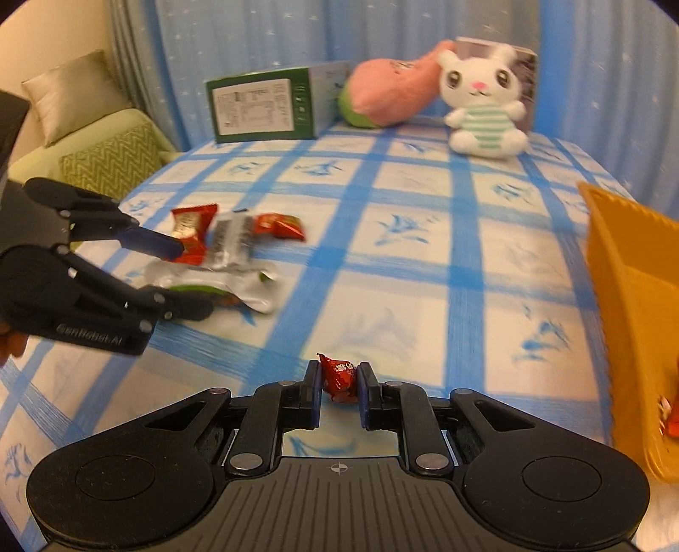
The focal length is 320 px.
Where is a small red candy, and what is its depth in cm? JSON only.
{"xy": [338, 377], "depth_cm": 13.7}
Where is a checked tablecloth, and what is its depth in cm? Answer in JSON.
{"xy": [408, 263], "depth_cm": 25.5}
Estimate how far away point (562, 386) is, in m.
0.16
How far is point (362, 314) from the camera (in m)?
0.22
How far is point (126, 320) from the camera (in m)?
0.13
